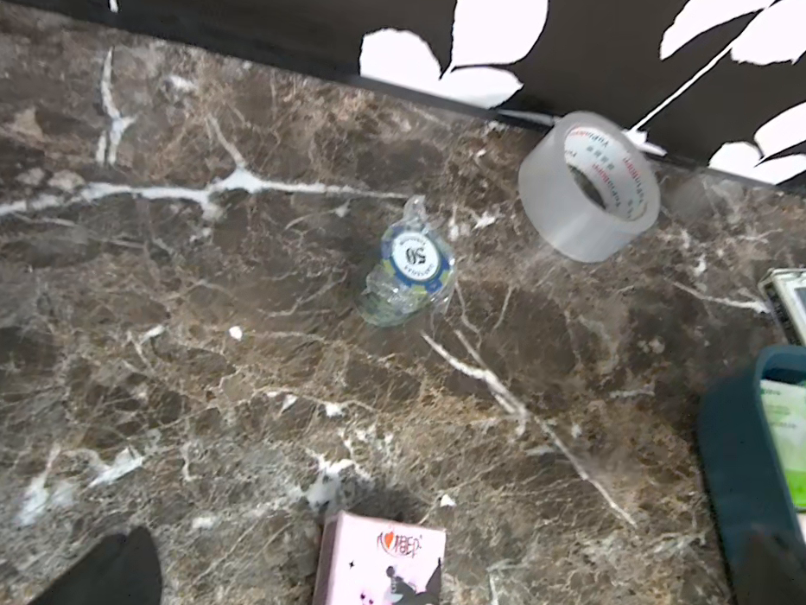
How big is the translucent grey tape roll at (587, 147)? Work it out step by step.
Physical size ≈ 9.2 cm
Edge pixels: (547, 135), (628, 242)
Apparent size = sqrt((628 - 547)^2 + (242 - 135)^2) = 134 px
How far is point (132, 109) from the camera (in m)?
0.319
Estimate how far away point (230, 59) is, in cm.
36.6
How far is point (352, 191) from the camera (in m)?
0.365
